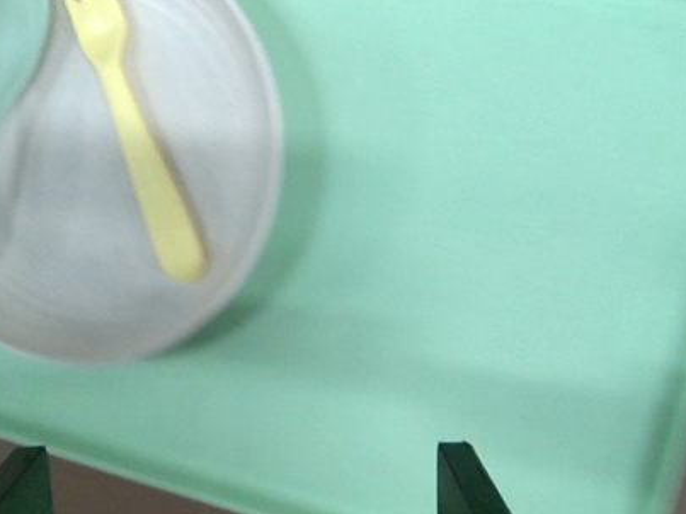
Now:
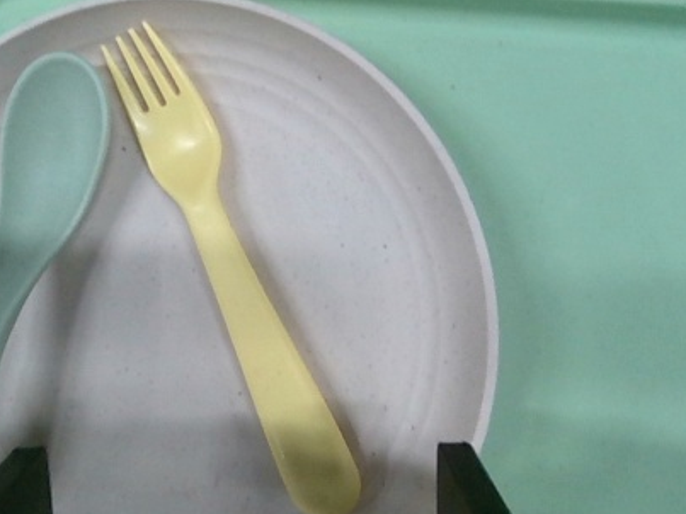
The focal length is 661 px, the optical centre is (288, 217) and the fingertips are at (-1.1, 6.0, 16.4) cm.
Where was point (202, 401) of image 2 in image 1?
[108, 203]
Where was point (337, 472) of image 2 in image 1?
[192, 255]
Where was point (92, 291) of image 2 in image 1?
[40, 124]
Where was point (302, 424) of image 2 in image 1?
[168, 221]
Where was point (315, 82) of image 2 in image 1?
out of view
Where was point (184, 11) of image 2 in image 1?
out of view
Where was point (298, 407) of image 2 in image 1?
[167, 210]
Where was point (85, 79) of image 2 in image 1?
out of view
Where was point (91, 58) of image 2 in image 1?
out of view
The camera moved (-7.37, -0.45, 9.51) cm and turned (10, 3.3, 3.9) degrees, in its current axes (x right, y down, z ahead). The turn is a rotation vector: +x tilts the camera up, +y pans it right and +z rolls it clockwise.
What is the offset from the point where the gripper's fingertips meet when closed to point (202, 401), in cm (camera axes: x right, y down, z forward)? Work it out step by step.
Match in image 1: (108, 203)
Lens distortion: small
Without the rotation = (108, 203) rotated by (-10, -3.3, -3.9) degrees = (67, 334)
Shift in x = 67 - 202 = -135 px
Pixels from centre = 67 - 288 = -221 px
Depth = (focal length * move right - pixels from centre * move ahead) / shift = (661 * (-7.37) - (-221) * 9.51) / (-135) = (-4871.57 - (-2101.71)) / (-135) = -2769.86 / (-135) = 20.5 cm
Right of the camera = (x - centre x) * depth / focal length = (202 - 288) * 20.5 / 661 = -2.7 cm
Down from the camera = (y - centre y) * depth / focal length = (401 - 217) * 20.5 / 661 = 5.7 cm
From the fingertips = (right, down, depth) - fingertips = (-2.7, 5.7, 20.5) - (-1.1, 6.0, 16.4) = (-1.6, -0.3, 4.1) cm
Between the fingers? no
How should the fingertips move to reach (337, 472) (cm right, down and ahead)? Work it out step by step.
Match in image 1: (192, 255)
Lens distortion: small
Without the rotation = (192, 255) rotated by (-10, -3.3, -3.9) degrees = (157, 382)
Shift in x = 157 - 337 = -180 px
Pixels from centre = 157 - 288 = -131 px
Depth = (focal length * move right - pixels from centre * move ahead) / shift = (661 * (-7.37) - (-131) * 9.51) / (-180) = (-4871.57 - (-1245.81)) / (-180) = -3625.76 / (-180) = 20.1 cm
Right of the camera = (x - centre x) * depth / focal length = (337 - 288) * 20.1 / 661 = 1.5 cm
Down from the camera = (y - centre y) * depth / focal length = (472 - 217) * 20.1 / 661 = 7.8 cm
From the fingertips = (right, down, depth) - fingertips = (1.5, 7.8, 20.1) - (-1.1, 6.0, 16.4) = (2.6, 1.8, 3.7) cm
Between the fingers? no
